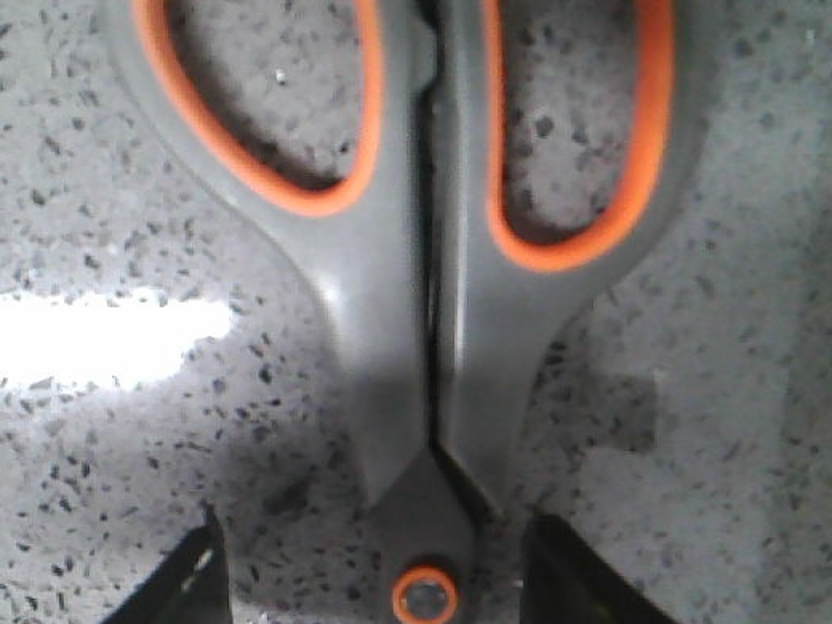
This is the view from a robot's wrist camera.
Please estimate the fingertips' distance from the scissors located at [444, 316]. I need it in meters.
0.041 m
